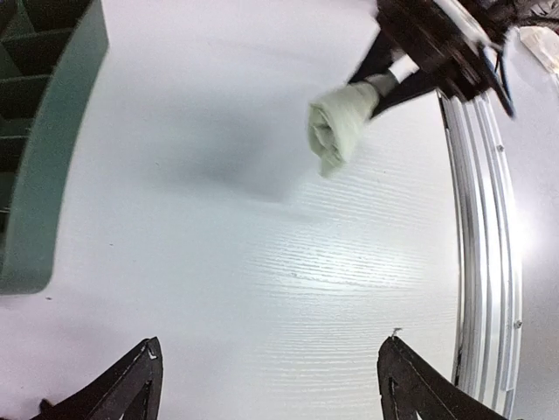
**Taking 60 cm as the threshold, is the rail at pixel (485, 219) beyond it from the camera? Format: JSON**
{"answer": false}

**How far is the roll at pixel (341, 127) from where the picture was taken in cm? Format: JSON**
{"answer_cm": 18.4}

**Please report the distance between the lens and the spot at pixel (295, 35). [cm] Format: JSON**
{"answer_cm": 33.8}

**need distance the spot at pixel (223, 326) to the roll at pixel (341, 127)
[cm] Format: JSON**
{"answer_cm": 17.5}

